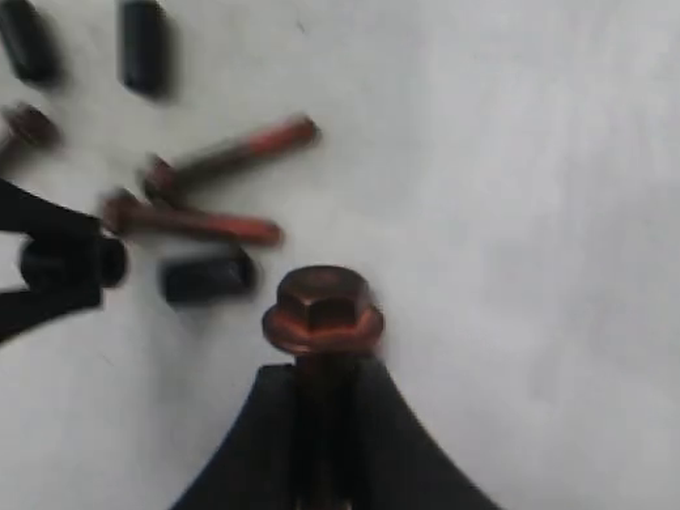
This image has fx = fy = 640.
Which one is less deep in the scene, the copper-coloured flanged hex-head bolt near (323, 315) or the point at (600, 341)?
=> the copper-coloured flanged hex-head bolt near (323, 315)
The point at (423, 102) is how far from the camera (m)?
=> 0.24 m
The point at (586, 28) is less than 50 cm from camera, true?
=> yes
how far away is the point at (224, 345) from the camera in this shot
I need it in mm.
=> 253 mm
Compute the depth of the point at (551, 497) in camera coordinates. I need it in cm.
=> 23 cm
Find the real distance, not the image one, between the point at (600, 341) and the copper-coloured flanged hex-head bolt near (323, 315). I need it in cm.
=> 16 cm
